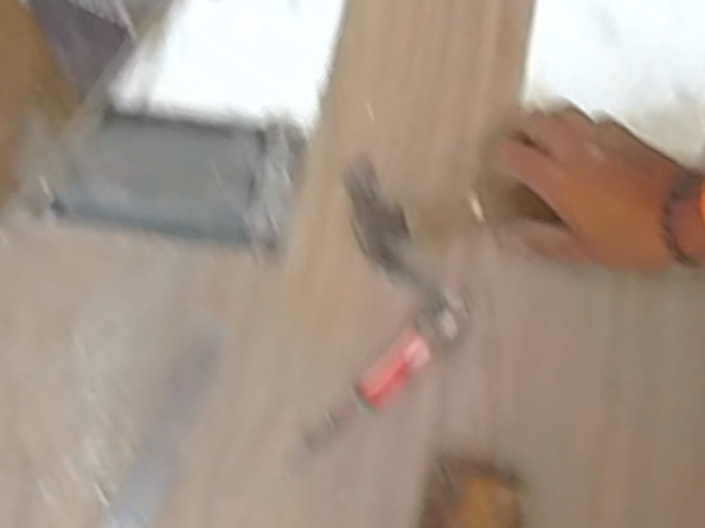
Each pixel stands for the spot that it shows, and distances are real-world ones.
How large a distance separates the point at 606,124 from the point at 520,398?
0.20m

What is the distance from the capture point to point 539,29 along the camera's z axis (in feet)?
2.40

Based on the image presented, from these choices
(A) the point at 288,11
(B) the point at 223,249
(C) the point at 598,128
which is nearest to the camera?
(C) the point at 598,128

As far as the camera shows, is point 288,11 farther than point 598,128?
Yes

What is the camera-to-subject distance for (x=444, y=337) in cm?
63.0

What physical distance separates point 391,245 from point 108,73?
0.917ft

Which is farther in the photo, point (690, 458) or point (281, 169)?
point (281, 169)

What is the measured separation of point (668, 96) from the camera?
71.3 centimetres

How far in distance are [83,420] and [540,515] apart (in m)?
0.33

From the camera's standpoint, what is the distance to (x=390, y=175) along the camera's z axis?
2.226 ft

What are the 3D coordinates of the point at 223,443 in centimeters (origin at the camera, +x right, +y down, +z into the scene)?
(-9.0, 12.6, 62.8)

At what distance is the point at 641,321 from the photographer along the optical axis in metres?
0.66

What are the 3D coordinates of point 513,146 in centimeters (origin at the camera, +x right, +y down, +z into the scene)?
(10.9, -8.0, 60.9)

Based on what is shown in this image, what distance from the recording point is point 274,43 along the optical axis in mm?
747

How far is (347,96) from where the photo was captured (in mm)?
712

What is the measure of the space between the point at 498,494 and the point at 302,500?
0.13 meters

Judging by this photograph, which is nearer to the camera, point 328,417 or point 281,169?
point 328,417

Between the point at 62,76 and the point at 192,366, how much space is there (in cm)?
27.3

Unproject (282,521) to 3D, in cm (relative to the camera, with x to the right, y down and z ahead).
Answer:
(-4.7, 17.5, 60.9)

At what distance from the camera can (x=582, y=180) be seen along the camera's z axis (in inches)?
22.75

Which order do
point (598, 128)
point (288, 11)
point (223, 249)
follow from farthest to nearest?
point (288, 11)
point (223, 249)
point (598, 128)

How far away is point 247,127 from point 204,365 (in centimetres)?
19.7

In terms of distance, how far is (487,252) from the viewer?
0.66 metres
